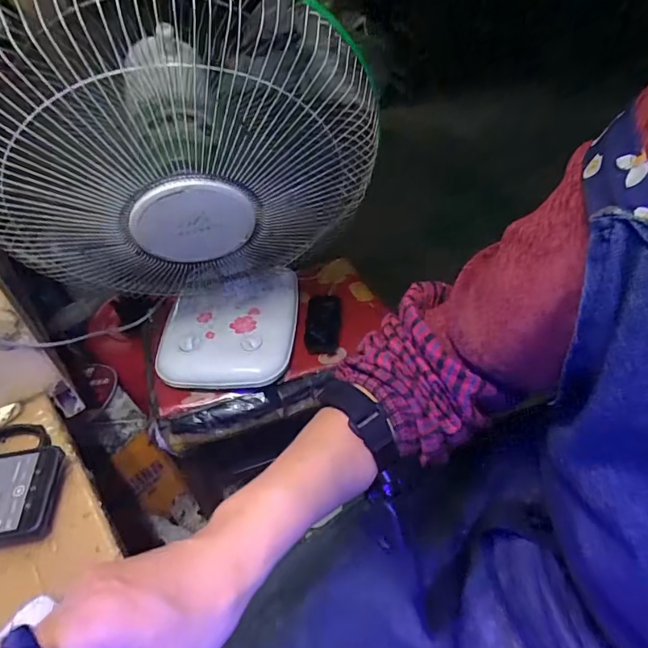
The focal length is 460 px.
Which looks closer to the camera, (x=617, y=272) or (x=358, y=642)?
(x=617, y=272)

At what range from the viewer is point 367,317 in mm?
765

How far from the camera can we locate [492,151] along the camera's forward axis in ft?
2.133

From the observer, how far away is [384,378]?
12.93 inches

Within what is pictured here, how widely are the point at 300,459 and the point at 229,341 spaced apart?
41.4cm

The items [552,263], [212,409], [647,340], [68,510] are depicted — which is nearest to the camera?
[647,340]

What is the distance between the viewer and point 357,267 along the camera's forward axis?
82.5 cm

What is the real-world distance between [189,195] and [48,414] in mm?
262

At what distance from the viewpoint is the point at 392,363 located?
33.0 cm

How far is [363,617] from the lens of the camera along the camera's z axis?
422 millimetres

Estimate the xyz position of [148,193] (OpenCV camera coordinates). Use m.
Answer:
(-0.158, -0.117, 0.414)

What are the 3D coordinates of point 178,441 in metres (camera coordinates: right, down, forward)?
(-0.213, 0.172, 0.672)

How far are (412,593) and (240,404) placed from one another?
354mm

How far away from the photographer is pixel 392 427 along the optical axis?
32.0cm

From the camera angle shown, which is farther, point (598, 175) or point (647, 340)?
point (598, 175)

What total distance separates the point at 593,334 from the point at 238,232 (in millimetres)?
363

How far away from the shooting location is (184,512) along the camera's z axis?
1.047 metres

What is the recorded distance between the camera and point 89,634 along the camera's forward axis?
188 mm

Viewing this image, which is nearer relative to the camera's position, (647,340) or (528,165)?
(647,340)

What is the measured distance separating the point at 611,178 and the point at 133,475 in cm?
90.6

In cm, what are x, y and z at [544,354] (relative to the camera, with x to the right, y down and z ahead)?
(12.4, 1.7, 25.9)

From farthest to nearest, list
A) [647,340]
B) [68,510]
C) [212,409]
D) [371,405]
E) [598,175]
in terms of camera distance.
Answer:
[212,409]
[68,510]
[371,405]
[598,175]
[647,340]

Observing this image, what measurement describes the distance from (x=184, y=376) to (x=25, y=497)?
298 mm
